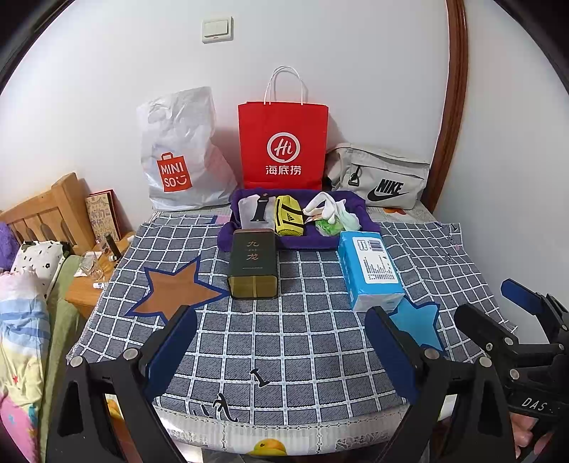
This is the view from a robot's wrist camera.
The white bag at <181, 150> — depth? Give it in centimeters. Estimated at 42.9 cm.
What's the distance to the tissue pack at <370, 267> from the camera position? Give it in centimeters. The depth is 35.3 cm.
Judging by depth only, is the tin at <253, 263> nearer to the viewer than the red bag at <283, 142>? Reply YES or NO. YES
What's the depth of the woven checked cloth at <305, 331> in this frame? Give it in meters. I'd say 0.325 m.
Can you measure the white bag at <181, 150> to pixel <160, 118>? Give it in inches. That's roughly 3.9 in.
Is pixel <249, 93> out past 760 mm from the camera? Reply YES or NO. NO
